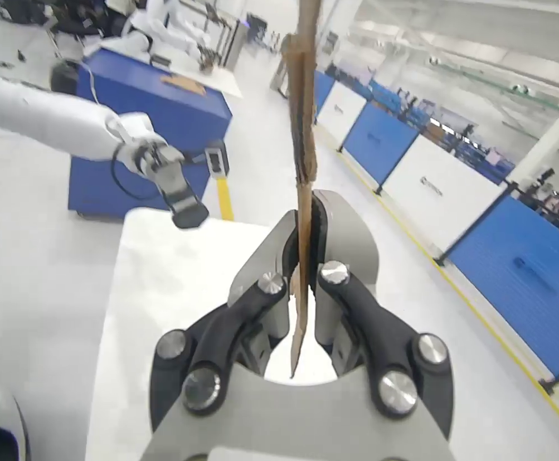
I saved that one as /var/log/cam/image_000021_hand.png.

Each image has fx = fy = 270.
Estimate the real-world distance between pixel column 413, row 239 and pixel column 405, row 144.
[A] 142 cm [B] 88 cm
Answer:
[A]
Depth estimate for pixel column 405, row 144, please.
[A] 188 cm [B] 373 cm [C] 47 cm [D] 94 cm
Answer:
[B]
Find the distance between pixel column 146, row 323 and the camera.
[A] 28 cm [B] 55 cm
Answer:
[B]
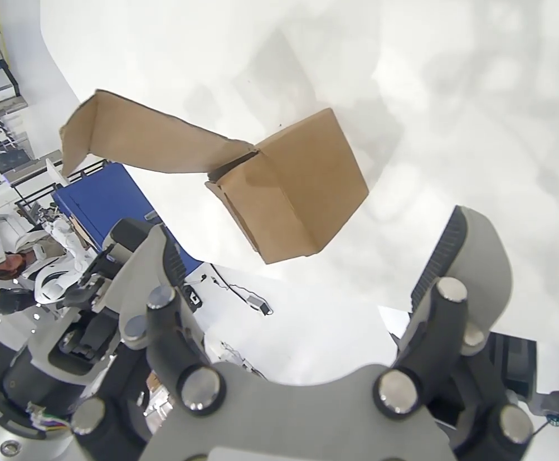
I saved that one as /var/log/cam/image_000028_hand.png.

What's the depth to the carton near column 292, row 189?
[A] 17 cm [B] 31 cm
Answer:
[A]
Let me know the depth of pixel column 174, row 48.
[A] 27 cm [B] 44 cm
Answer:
[A]
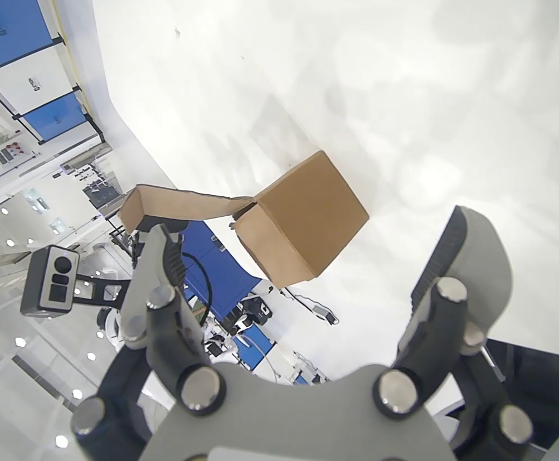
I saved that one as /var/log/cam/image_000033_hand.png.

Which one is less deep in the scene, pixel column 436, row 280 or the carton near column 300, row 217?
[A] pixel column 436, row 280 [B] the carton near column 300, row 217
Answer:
[A]
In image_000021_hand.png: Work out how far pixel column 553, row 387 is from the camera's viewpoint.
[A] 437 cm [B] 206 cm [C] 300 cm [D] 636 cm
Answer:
[B]
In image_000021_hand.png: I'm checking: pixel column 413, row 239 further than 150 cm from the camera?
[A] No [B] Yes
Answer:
[B]
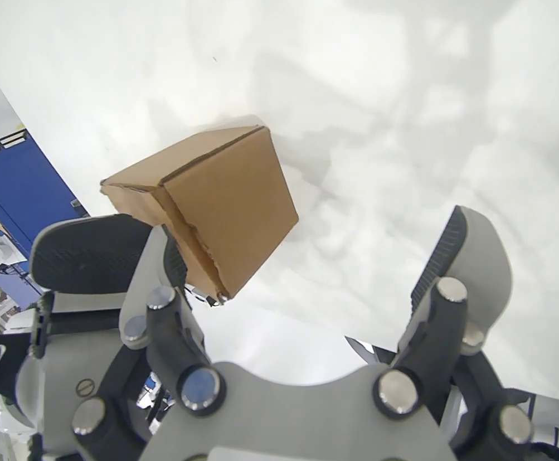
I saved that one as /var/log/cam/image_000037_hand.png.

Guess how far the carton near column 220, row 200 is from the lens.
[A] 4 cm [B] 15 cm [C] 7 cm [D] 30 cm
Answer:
[B]
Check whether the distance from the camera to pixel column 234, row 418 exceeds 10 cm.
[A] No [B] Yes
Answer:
[A]
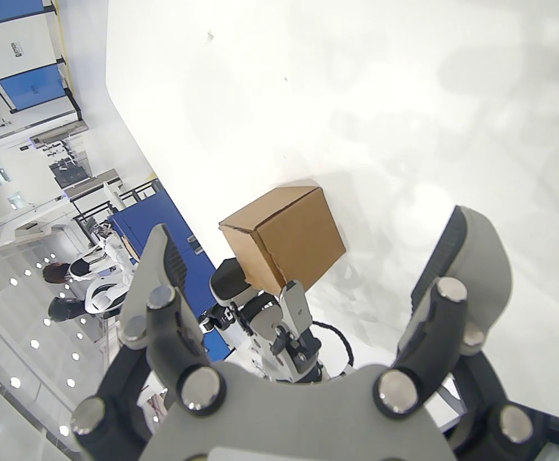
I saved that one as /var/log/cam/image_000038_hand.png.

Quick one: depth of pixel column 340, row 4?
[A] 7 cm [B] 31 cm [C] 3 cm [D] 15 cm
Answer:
[D]
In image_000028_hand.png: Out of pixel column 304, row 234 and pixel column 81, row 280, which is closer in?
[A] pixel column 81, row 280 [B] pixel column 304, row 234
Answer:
[B]
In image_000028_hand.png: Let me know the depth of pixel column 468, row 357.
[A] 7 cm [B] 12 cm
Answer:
[A]
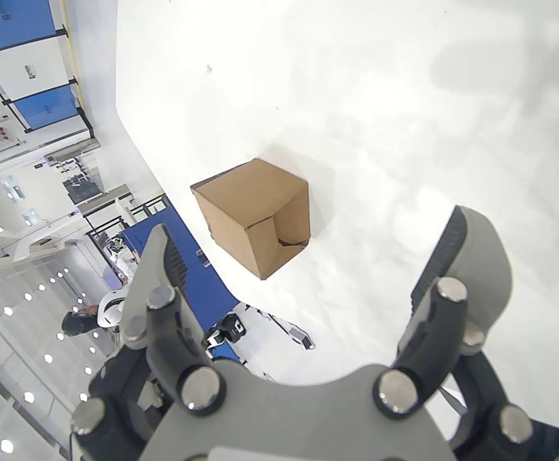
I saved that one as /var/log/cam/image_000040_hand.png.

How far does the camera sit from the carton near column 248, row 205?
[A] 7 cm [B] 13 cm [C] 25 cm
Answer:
[C]
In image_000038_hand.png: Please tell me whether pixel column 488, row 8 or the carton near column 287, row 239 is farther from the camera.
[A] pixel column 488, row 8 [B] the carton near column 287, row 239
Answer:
[B]
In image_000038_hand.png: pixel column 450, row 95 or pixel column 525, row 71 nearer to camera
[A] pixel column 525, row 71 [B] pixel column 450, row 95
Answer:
[A]
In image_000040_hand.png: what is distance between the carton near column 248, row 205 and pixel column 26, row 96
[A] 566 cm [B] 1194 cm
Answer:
[A]
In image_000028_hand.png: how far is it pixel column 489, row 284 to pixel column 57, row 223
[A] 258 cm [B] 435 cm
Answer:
[A]
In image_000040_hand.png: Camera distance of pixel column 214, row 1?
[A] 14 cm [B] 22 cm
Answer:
[B]
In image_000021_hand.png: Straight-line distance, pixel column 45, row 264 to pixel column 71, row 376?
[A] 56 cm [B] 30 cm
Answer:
[A]
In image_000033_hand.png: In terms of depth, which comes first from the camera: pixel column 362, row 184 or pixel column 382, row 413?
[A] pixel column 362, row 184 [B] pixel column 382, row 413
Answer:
[B]
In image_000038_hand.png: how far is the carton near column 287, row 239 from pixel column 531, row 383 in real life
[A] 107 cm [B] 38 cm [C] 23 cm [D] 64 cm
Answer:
[C]
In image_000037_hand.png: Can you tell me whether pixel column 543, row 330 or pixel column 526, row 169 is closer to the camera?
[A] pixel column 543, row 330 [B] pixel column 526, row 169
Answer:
[B]
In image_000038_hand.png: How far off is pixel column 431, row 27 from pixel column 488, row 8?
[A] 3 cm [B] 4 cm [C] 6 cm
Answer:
[A]
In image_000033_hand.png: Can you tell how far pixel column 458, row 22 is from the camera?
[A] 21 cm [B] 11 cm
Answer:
[B]
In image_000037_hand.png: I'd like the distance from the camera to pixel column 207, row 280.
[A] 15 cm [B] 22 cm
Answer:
[A]
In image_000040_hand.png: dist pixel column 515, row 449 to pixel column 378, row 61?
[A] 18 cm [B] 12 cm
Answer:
[A]
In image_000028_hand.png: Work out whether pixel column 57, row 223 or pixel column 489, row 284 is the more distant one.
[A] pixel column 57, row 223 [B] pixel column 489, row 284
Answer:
[A]
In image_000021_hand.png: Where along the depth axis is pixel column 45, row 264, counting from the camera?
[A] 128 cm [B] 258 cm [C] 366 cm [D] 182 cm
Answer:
[A]
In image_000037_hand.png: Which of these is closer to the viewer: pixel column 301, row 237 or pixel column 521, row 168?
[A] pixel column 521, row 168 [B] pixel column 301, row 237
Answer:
[A]
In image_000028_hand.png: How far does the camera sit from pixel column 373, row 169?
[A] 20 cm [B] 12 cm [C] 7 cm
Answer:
[A]
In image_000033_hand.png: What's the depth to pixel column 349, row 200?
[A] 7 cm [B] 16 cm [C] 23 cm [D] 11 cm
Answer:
[C]
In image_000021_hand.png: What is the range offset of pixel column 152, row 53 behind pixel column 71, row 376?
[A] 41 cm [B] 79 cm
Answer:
[B]
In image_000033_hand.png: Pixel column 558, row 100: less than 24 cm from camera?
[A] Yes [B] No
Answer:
[A]
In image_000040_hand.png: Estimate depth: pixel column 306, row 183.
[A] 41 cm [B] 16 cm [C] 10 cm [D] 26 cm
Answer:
[D]
